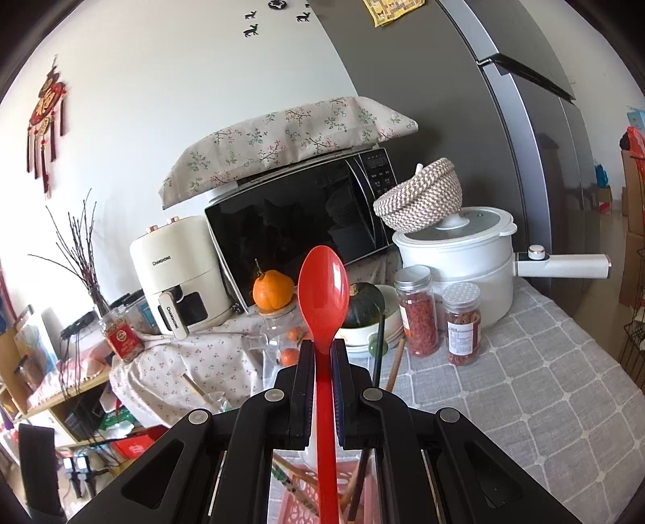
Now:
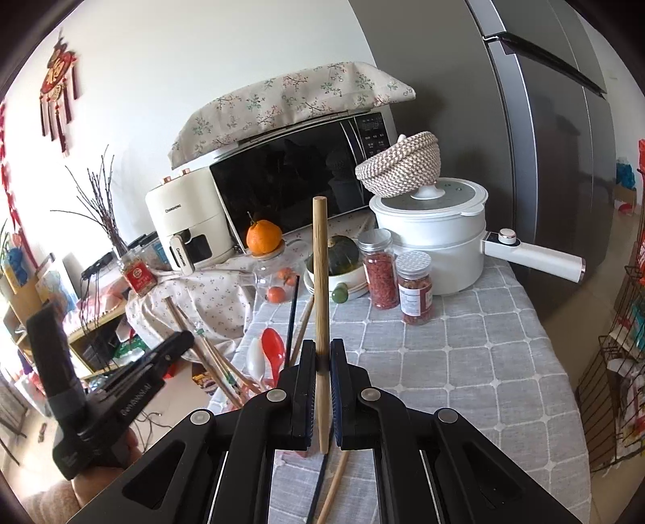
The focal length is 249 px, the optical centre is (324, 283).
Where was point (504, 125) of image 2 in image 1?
[507, 145]
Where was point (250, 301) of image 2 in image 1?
[257, 368]
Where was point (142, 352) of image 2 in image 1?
[131, 425]
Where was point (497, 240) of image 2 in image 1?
[528, 258]
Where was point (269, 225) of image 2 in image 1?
[280, 276]
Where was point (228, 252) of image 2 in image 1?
[226, 313]
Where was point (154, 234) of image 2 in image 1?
[139, 292]
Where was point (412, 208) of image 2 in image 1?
[445, 238]
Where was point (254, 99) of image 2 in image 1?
[255, 134]
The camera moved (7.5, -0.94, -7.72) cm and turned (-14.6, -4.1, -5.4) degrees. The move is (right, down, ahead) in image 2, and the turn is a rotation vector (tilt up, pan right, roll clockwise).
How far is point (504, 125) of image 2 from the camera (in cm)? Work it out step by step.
Same point in image 1: (507, 145)
Lens distortion: too large to triangulate
Depth by eye ≈ 33.0 cm
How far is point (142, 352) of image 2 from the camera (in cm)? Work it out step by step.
Same point in image 1: (131, 425)
Lens distortion: too large to triangulate
Depth by eye ≈ 70.6 cm
